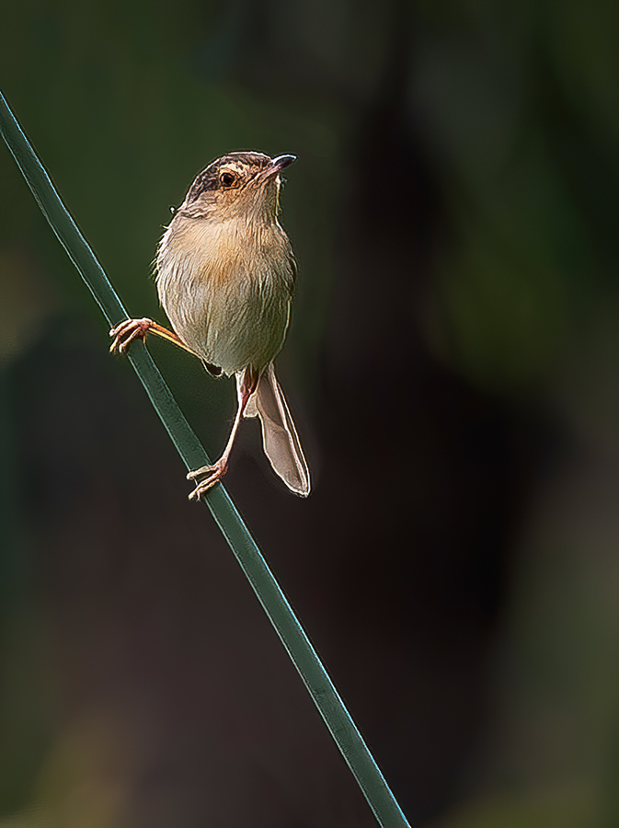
Find the real distance, not the image one, between the small brown bird at (232, 299) and the spot at pixel (216, 302). Reply in plain English.
About 0.005 m.
Find the real distance, not the image one, between the spot at pixel (196, 301) and the spot at pixel (207, 248). Reply in plain English.
About 0.016 m.
How much distance separates the camera from the small brown bird at (232, 299)? Reply in plain English.
Approximately 0.389 m.
What's the range from the camera to the spot at pixel (196, 301)? Reply in plain English.
0.391 m, roughly.
At what distance from the camera does the spot at pixel (216, 302) appear? Reply in plain English.
I'd say 0.389 m.
does the spot at pixel (226, 195) exceed 0.2 m in distance from the camera
Yes or no?
Yes.
How far back from the lens is the spot at pixel (207, 248)? Reply in plain English.
I'd estimate 0.390 m.
